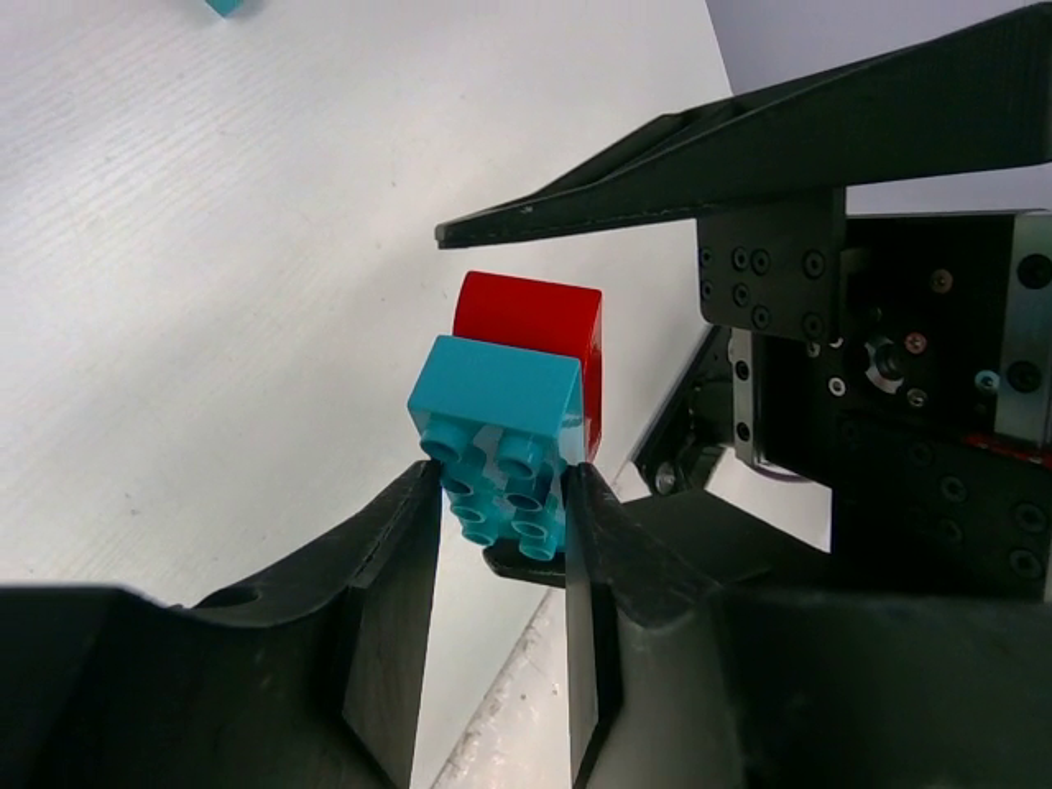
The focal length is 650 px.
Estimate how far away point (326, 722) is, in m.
0.07
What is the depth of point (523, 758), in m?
0.47
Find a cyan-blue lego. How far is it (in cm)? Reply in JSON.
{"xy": [498, 410], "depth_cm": 12.4}
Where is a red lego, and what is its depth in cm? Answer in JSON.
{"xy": [505, 311], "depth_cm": 14.2}
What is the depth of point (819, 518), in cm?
86.9
